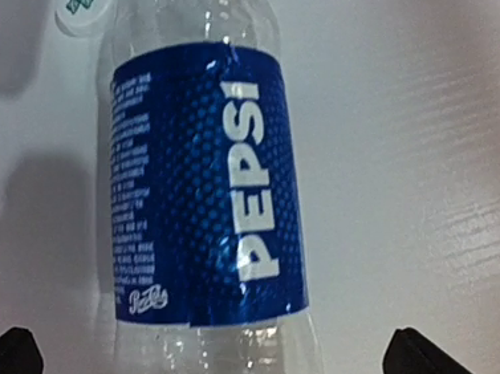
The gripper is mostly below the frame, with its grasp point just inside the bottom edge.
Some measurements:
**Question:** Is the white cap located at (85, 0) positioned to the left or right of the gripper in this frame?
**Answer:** left

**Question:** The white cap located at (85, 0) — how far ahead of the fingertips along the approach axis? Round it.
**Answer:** 14 cm

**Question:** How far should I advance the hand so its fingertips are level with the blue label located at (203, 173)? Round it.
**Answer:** 4 cm

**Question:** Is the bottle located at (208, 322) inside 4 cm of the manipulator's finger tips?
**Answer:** yes

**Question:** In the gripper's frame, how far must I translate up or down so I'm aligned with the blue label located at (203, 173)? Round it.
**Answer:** 3 cm up

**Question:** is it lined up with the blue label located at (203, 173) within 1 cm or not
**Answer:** no

